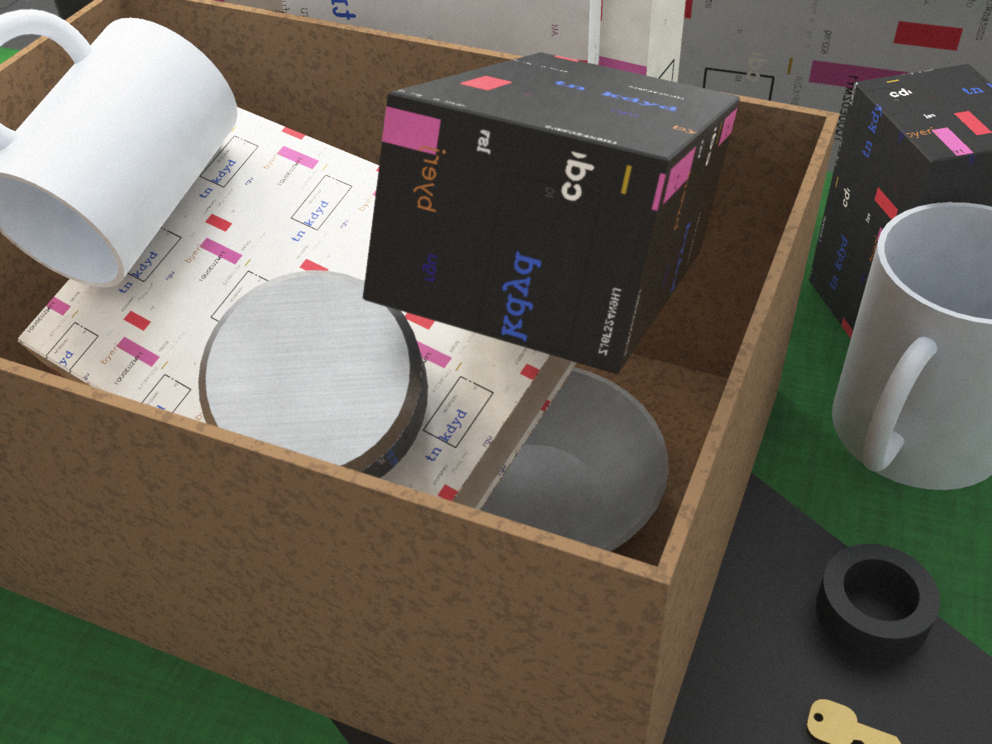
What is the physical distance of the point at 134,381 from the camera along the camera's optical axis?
0.474 m

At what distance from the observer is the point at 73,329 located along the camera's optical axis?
496 mm

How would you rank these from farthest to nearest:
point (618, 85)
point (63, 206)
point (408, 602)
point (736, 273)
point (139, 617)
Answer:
point (736, 273)
point (63, 206)
point (139, 617)
point (618, 85)
point (408, 602)

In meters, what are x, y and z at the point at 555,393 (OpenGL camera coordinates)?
(0.025, -0.009, -0.461)

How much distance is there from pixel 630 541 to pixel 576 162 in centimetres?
23.9

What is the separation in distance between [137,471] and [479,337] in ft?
0.483

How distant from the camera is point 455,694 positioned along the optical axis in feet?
1.290

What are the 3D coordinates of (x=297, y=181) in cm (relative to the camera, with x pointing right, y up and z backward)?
(-9.4, 9.0, -51.2)

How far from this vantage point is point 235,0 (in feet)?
3.630

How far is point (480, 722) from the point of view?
0.400m

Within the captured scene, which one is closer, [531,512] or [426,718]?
[426,718]

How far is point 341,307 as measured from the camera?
0.411 m

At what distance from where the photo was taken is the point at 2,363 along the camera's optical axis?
36.7 centimetres

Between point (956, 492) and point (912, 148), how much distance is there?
0.169m

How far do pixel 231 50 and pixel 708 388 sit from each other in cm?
31.2

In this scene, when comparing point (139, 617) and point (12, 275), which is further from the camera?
point (12, 275)

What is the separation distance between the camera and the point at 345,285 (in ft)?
1.357
